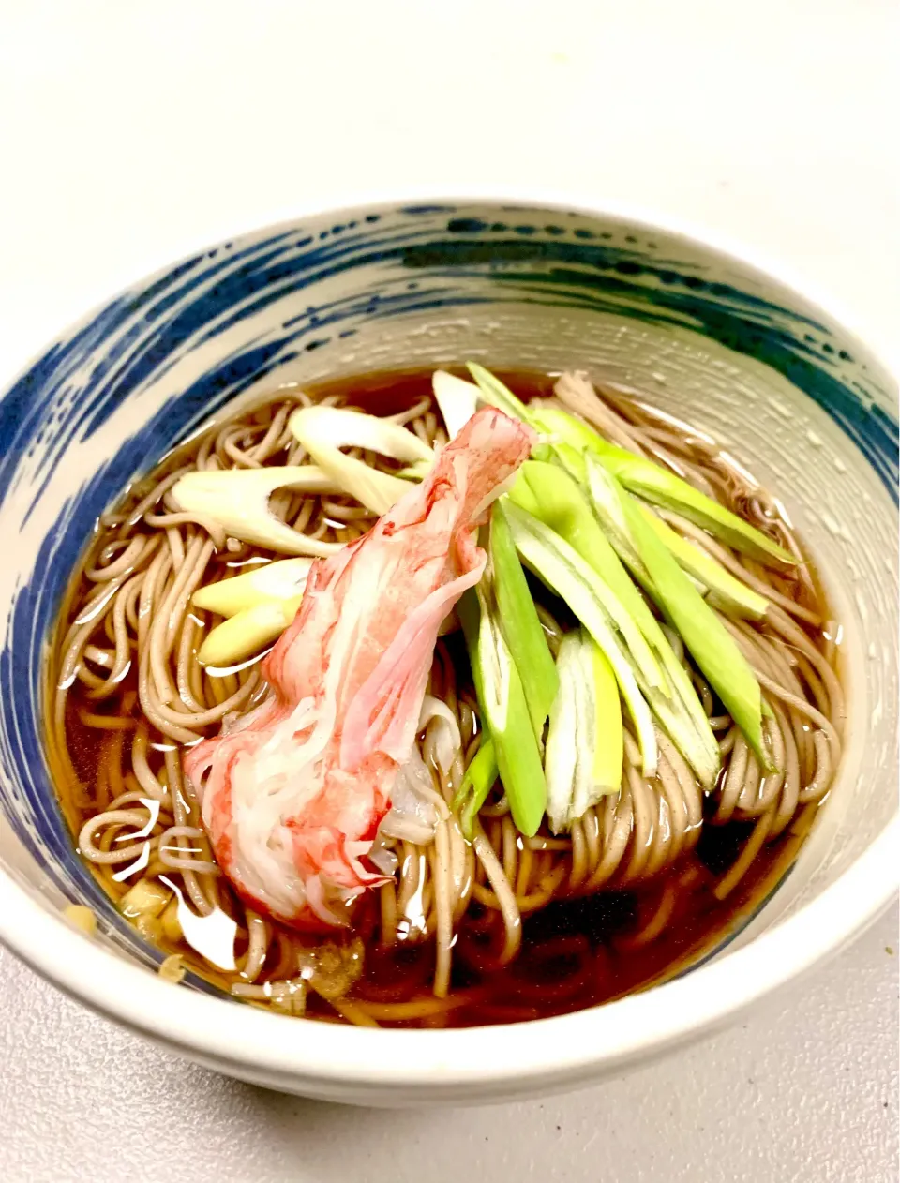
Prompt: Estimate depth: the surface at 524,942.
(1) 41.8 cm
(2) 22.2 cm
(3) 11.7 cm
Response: 2

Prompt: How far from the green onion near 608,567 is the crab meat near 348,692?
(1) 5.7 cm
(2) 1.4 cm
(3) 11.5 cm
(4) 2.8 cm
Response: 1

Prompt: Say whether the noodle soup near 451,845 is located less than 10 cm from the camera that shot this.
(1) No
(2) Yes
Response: 1

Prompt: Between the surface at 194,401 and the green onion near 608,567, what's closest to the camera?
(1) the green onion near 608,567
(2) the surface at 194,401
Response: 1

